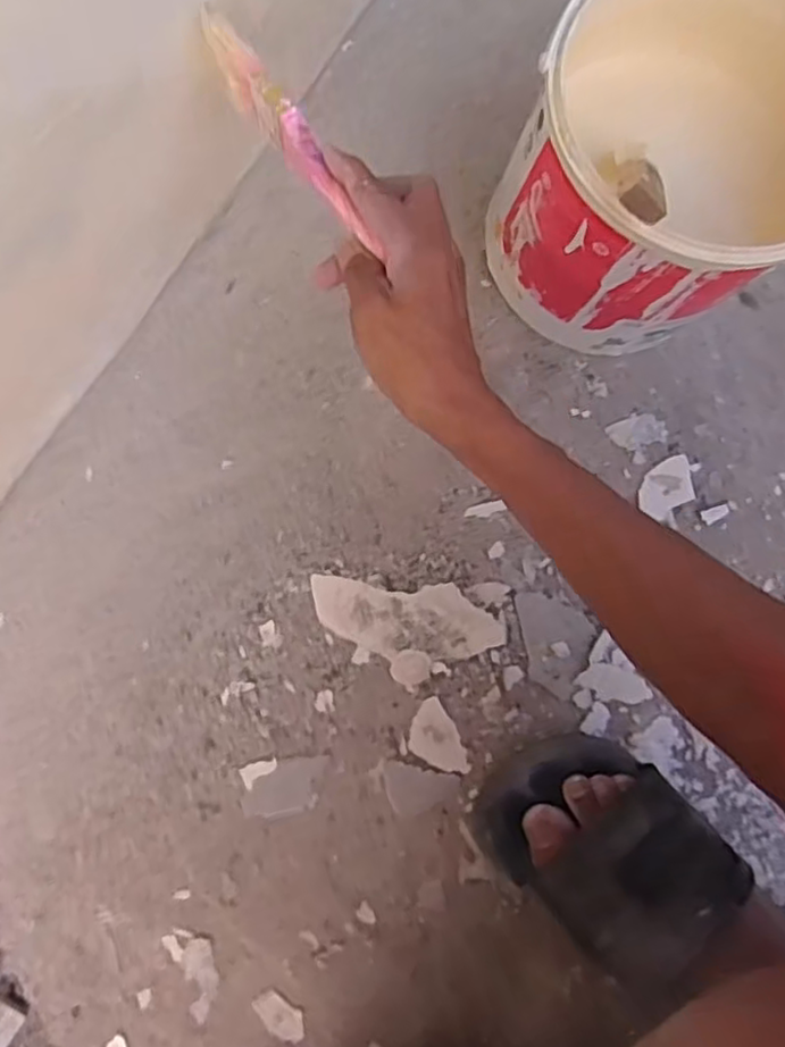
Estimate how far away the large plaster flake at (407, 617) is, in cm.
52.4
